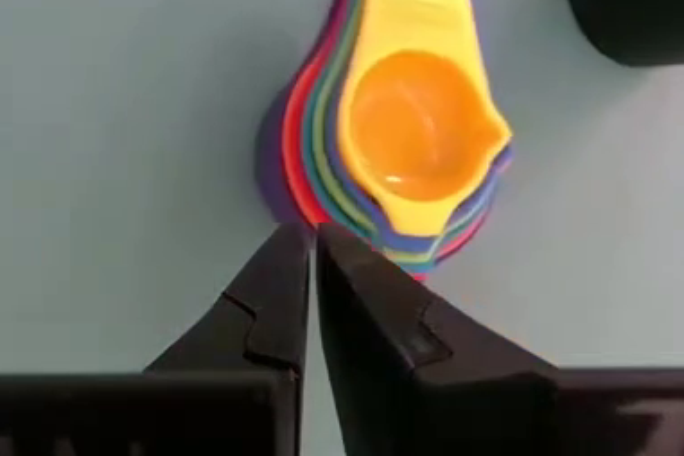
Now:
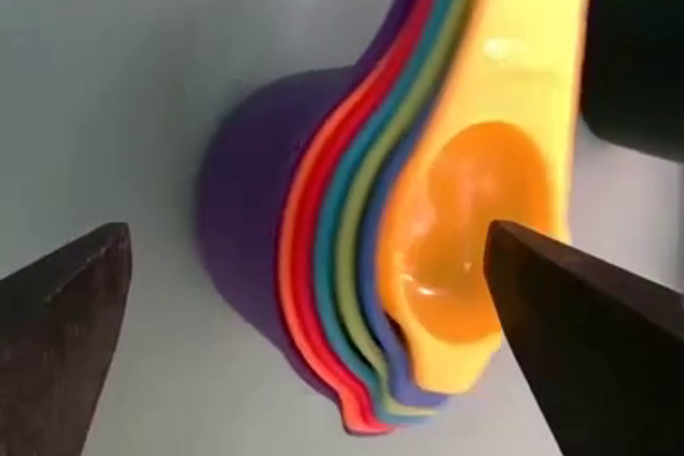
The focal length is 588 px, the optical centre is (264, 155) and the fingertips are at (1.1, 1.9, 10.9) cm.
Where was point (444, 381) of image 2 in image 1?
[419, 227]
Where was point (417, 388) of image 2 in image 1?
[399, 235]
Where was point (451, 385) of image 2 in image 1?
[426, 229]
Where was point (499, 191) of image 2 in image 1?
[442, 94]
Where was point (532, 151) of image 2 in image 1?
[446, 65]
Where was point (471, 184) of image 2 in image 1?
[415, 96]
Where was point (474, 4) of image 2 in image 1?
out of view
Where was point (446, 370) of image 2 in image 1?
[419, 220]
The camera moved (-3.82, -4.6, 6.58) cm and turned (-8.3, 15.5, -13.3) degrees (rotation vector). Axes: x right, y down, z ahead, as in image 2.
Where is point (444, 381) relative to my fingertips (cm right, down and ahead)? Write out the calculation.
Match in image 1: (419, 227)
Lens distortion: small
Without the rotation = (419, 227) rotated by (8.3, -15.5, 13.3) degrees = (247, 155)
Parallax in y = 155 − 381 = -226 px
Pixels from centre = 155 − 155 = 0 px
Depth = (focal length × move down − pixels from centre × move ahead) / parallax = (588 × (-4.6) − 0 × 6.58) / (-226) = (-2704.8 − 0) / (-226) = -2704.8 / (-226) = 12.0 cm
Right of the camera = (x − centre x) × depth / focal length = (444 − 264) × 12.0 / 588 = 3.7 cm
Down from the camera = (y − centre y) × depth / focal length = (381 − 155) × 12.0 / 588 = 4.6 cm
From the fingertips = (right, down, depth) − fingertips = (3.7, 4.6, 12.0) − (1.1, 1.9, 10.9) = (2.6, 2.7, 1.1) cm
Between the fingers? no
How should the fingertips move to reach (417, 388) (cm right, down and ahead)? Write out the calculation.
Match in image 1: (399, 235)
Lens distortion: small
Without the rotation = (399, 235) rotated by (8.3, -15.5, 13.3) degrees = (227, 159)
Parallax in y = 159 − 388 = -229 px
Pixels from centre = 159 − 155 = 4 px
Depth = (focal length × move down − pixels from centre × move ahead) / parallax = (588 × (-4.6) − 4 × 6.58) / (-229) = (-2704.8 − 26.32) / (-229) = -2731.12 / (-229) = 11.9 cm
Right of the camera = (x − centre x) × depth / focal length = (417 − 264) × 11.9 / 588 = 3.1 cm
Down from the camera = (y − centre y) × depth / focal length = (388 − 155) × 11.9 / 588 = 4.7 cm
From the fingertips = (right, down, depth) − fingertips = (3.1, 4.7, 11.9) − (1.1, 1.9, 10.9) = (2.0, 2.8, 1.0) cm
Between the fingers? no
